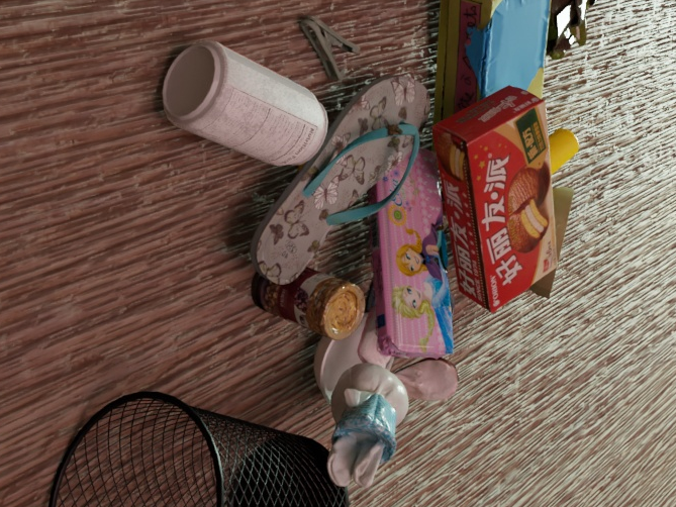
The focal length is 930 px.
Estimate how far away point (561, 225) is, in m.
1.219
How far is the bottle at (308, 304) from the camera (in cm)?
90.1
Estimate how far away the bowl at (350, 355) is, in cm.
101.2
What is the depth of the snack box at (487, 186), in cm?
103.7
